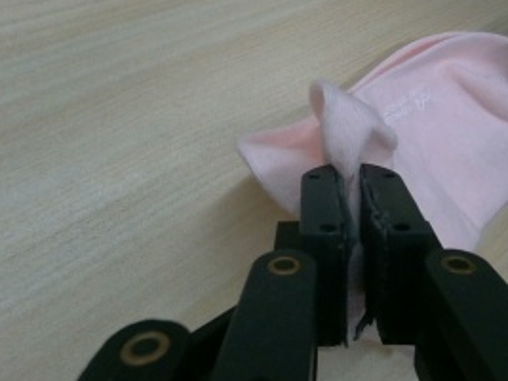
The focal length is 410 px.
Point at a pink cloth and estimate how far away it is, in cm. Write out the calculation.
Pixel: (446, 117)
Opposite edges: (363, 78), (478, 233)
Apparent span = √((478 − 363)² + (233 − 78)²) = 193 px
Real span ≈ 8.3 cm
Depth = focal length × real span ÷ apparent span = 410 × 8.3 ÷ 193 = 17.6 cm
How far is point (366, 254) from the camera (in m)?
0.091
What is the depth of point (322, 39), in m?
0.188
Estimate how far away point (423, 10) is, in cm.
22.0
